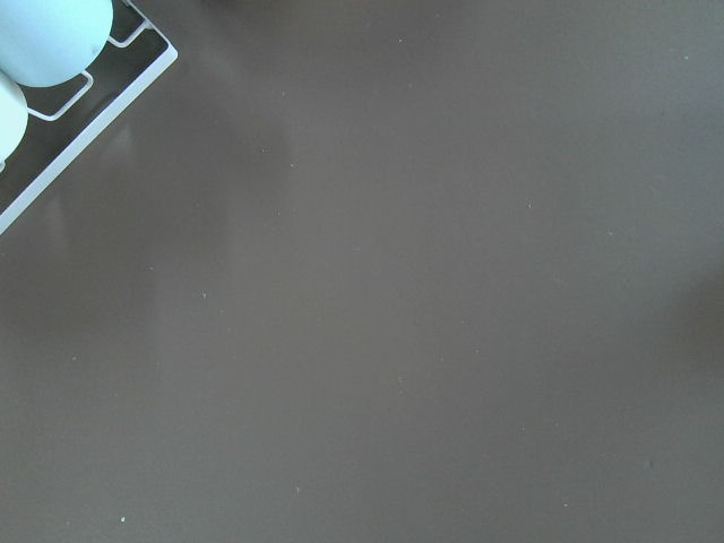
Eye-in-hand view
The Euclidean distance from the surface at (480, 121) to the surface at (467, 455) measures 234 mm.
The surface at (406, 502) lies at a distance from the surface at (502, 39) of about 334 mm.
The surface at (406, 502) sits 362 mm from the camera.
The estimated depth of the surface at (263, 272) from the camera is 374 mm.
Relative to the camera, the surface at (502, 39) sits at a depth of 376 mm.
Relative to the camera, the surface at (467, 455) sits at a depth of 362 mm.
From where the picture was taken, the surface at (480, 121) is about 374 mm away.
